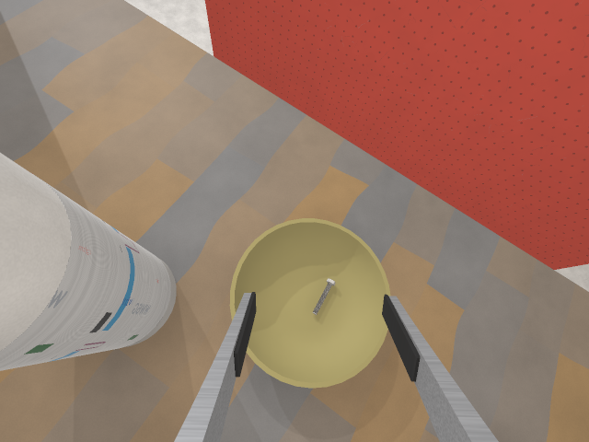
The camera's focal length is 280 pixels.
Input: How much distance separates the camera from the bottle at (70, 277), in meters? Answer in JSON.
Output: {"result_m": 0.092}
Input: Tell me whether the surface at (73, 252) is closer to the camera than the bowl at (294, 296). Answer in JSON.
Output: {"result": true}
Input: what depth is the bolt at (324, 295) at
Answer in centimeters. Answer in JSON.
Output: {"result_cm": 21.8}
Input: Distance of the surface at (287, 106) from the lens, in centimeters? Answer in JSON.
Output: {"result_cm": 28.5}
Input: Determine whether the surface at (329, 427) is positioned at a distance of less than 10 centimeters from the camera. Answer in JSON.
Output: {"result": false}
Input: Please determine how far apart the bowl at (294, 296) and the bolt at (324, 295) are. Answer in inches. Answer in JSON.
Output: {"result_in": 0.9}
